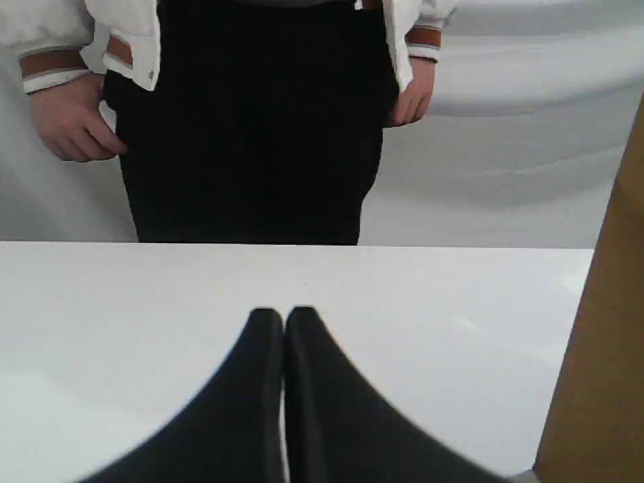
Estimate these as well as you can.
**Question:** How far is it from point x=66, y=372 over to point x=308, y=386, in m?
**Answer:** 0.443 m

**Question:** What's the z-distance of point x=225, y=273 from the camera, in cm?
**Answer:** 63.1 cm

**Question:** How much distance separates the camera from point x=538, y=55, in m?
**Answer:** 1.166 m

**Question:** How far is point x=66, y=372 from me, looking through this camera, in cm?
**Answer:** 47.3 cm

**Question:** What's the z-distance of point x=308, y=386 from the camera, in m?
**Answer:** 0.087 m

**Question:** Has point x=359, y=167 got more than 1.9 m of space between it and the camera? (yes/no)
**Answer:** No

